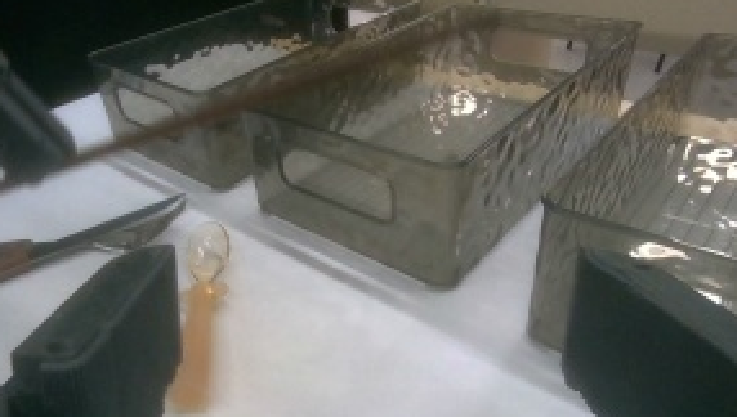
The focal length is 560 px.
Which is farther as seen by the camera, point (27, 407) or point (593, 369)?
point (593, 369)

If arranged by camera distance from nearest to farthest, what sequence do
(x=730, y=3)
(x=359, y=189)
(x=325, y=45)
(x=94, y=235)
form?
1. (x=359, y=189)
2. (x=94, y=235)
3. (x=325, y=45)
4. (x=730, y=3)

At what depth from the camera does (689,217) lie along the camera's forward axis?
352 mm

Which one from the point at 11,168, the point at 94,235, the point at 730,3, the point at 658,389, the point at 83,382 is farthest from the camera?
the point at 730,3

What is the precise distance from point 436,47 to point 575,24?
4.56 inches

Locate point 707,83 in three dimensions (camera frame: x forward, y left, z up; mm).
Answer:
(410, -232, 85)

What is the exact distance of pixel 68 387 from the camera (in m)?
0.06

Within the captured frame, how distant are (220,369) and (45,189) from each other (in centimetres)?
25.4

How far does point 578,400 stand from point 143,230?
27.2 cm

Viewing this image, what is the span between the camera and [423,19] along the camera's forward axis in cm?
47.8

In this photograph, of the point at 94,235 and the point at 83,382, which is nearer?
the point at 83,382

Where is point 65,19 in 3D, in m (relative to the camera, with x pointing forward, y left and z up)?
(0.720, 0.401, 0.251)

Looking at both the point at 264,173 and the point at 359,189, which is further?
the point at 264,173

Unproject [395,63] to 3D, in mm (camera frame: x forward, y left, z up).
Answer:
(465, -21, 118)

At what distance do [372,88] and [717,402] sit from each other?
1.293 feet

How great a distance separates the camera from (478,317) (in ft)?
0.94

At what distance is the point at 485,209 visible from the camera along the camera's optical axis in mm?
301

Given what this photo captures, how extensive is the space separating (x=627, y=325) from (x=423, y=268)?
0.21 metres

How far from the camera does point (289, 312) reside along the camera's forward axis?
292mm

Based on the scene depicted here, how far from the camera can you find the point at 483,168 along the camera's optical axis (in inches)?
11.06

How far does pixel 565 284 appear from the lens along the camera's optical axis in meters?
0.24

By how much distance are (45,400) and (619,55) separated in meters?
0.43

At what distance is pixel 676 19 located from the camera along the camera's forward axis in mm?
1372
